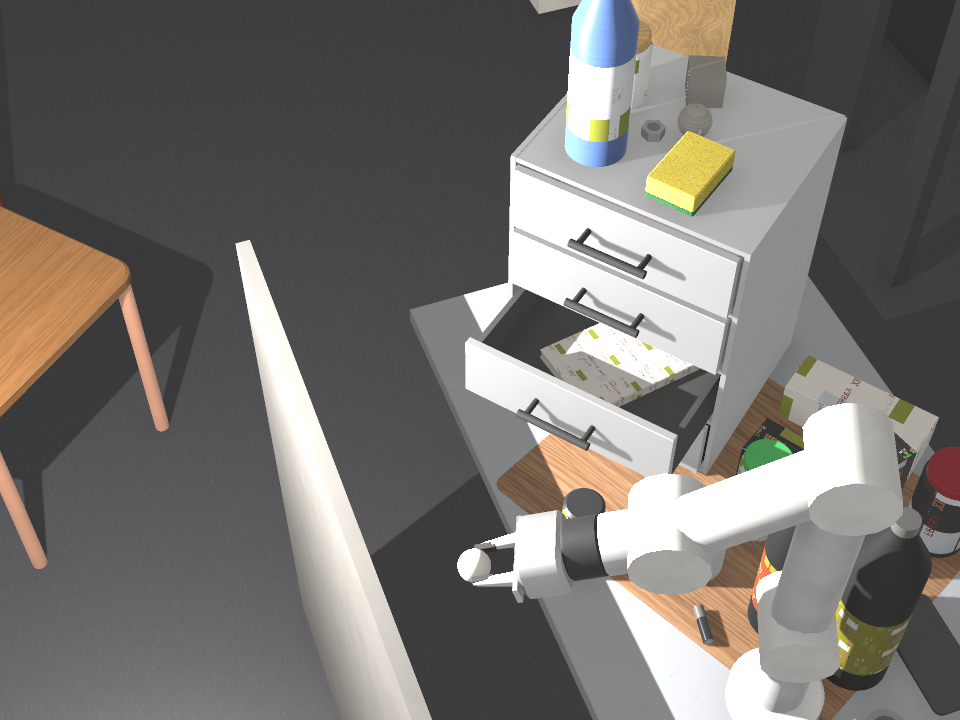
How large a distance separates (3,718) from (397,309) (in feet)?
3.88

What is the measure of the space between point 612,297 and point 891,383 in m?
1.43

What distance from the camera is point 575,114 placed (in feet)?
5.55

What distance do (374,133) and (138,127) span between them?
588 millimetres

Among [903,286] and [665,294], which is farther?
[903,286]

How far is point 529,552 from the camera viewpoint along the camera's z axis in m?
1.52

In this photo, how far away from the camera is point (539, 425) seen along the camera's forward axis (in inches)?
71.57

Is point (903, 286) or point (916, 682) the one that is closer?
point (916, 682)

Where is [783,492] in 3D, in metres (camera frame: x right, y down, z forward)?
(0.294, 0.128, 1.393)

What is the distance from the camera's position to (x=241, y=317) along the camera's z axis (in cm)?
316.8

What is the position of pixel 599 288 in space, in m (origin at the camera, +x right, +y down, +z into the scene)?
(0.150, -0.090, 1.809)

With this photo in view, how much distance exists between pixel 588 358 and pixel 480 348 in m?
0.17

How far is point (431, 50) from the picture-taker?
148.47 inches

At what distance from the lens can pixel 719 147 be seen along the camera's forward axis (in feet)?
5.62

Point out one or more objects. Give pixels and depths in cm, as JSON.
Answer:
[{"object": "battery", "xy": [703, 624], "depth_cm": 180.4}, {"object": "ball", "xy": [695, 119], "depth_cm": 173.8}]

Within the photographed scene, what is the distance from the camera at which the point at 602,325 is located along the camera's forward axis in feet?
6.46

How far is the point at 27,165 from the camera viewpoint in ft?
11.44
